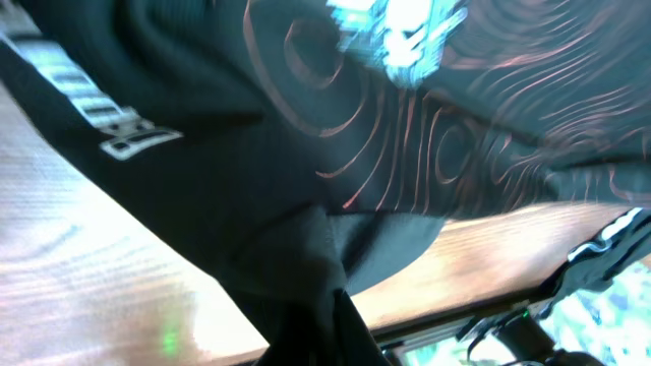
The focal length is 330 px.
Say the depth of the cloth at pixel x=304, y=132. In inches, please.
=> approximately 7.0 in
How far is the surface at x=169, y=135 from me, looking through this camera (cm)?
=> approximately 14.9 cm
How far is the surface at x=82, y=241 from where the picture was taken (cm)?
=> approximately 16.9 cm
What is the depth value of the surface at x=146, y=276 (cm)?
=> approximately 20.2 cm
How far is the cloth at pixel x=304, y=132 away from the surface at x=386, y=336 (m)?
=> approximately 0.331 m
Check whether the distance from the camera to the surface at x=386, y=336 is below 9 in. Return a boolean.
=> false
